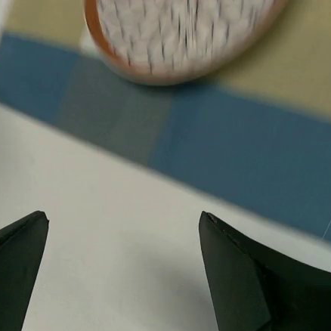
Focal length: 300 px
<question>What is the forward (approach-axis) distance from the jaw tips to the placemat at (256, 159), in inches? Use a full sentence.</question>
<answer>The axial distance from the jaws to the placemat at (256, 159) is 3.8 in.</answer>
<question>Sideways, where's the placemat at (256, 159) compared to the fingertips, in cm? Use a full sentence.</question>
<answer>Relative to the jaws, the side-to-side position of the placemat at (256, 159) is 11.0 cm to the right.</answer>
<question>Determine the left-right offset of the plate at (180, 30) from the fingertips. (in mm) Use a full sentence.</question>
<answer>The side-to-side move that centers the gripper on the plate at (180, 30) is 49 mm to the right.</answer>
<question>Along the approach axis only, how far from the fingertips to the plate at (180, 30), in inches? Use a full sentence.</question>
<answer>Counting only the direction the gripper points, the plate at (180, 30) is ahead of the jaw tips by 8.6 in.</answer>
